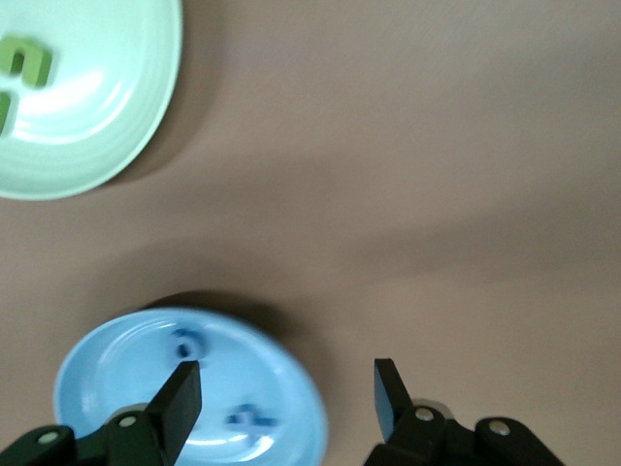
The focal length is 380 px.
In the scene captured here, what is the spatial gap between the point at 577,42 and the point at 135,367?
1.130ft

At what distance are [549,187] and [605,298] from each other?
3.55 inches

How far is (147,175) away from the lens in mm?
234

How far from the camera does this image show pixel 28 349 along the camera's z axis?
0.28 metres

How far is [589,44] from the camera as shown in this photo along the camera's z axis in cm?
19.9

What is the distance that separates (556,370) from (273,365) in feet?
0.67

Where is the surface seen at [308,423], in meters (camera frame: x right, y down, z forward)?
(-0.003, 0.142, 0.280)

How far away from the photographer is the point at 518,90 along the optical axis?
208 mm

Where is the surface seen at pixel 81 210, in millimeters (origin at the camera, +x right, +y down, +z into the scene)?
(-151, -16, 243)

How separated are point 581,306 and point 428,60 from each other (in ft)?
0.62

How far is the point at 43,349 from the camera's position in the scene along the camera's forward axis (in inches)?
11.04

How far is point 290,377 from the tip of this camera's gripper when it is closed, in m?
0.11

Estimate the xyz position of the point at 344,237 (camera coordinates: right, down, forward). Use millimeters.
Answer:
(21, 2, 241)

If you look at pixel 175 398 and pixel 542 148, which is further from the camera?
pixel 542 148

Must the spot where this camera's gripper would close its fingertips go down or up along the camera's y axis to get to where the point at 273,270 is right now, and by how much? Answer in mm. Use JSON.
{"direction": "up", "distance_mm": 36}

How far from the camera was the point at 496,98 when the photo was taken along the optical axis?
21.0 centimetres

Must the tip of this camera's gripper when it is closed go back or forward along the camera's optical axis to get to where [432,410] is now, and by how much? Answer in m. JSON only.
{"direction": "back", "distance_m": 0.054}

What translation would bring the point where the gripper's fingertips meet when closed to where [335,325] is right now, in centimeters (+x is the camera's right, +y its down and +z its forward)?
(2.7, 0.4, 9.8)

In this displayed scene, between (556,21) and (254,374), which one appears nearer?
(556,21)

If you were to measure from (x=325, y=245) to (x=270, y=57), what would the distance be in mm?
116

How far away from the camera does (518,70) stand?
20.5cm

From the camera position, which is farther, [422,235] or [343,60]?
[422,235]

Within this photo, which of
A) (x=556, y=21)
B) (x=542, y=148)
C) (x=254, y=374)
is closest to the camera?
(x=556, y=21)

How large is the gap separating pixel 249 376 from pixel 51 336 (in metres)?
0.15

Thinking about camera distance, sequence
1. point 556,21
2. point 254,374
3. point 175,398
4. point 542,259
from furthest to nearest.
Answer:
point 254,374 > point 542,259 > point 556,21 > point 175,398

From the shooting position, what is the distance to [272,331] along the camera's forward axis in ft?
0.87

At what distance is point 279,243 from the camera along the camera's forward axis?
244 mm
